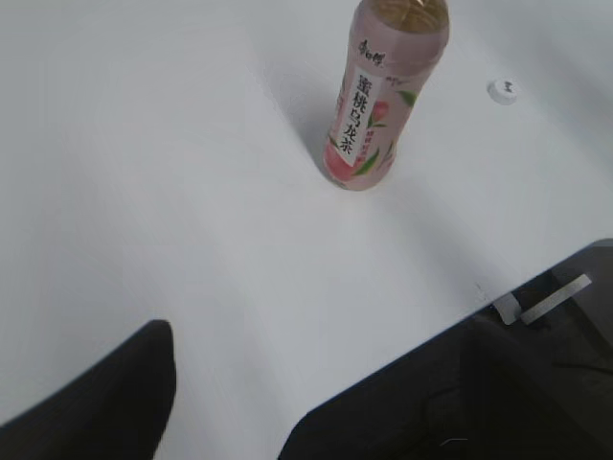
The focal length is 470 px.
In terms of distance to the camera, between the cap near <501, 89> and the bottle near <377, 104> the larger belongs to the cap.
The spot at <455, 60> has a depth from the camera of 51.4 cm.
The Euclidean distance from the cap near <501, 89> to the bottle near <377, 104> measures 22.4 cm.
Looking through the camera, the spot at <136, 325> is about 34.3 cm away.
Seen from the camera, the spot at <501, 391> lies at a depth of 9.7 cm.
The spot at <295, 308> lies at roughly 35.9 cm from the camera.
